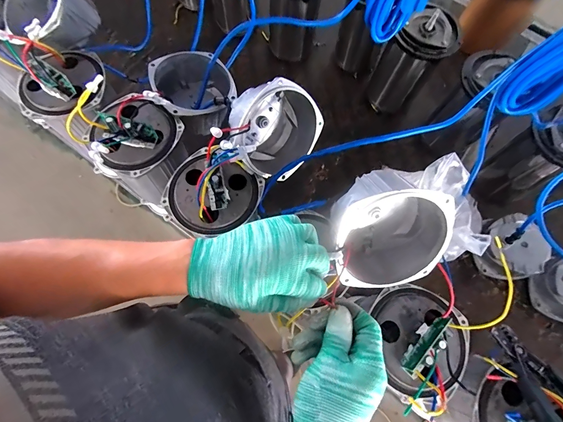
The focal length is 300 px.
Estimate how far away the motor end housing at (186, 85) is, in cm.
53.1
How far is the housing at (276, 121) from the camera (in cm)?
45.9
